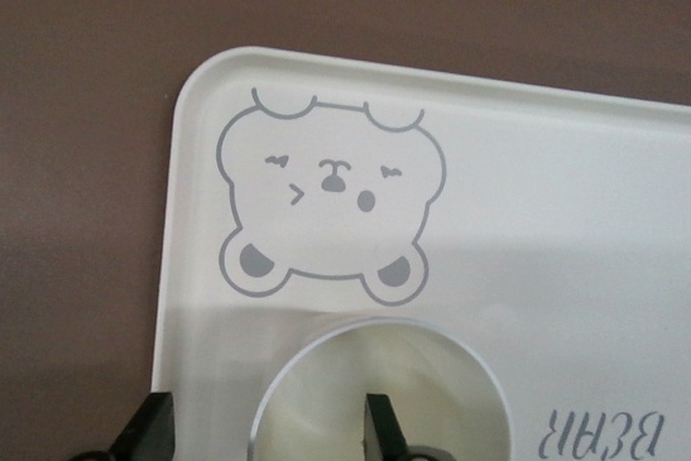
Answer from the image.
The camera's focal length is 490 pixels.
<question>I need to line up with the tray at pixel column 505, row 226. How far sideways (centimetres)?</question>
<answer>Right: 10.8 cm.</answer>
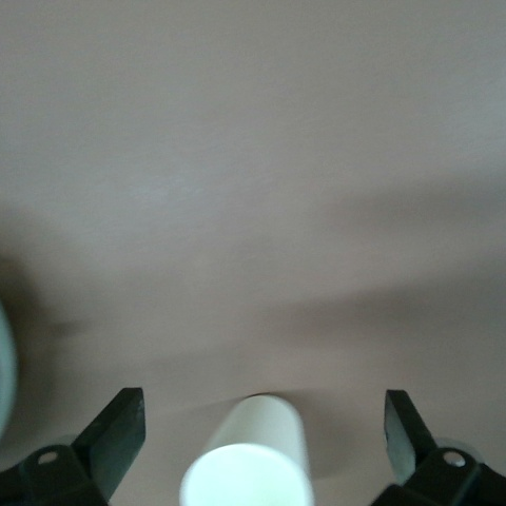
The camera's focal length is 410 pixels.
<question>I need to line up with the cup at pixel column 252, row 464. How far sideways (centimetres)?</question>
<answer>Left: 1.2 cm.</answer>
